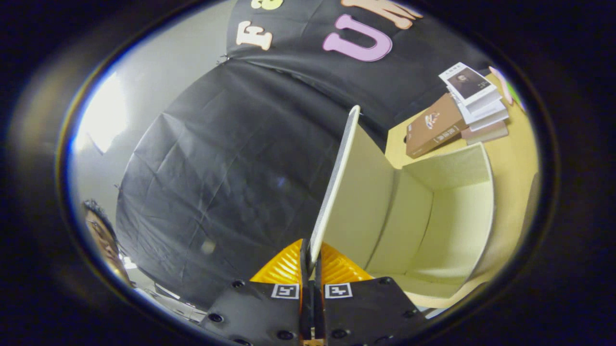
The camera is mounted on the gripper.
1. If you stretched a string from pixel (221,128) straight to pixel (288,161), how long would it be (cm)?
around 44.6 cm
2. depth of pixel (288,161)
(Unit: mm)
around 763 mm
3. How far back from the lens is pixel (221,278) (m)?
around 0.608 m
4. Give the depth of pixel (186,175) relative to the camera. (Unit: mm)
around 670 mm
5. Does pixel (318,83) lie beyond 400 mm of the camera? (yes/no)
yes
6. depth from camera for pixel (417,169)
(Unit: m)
around 0.284 m
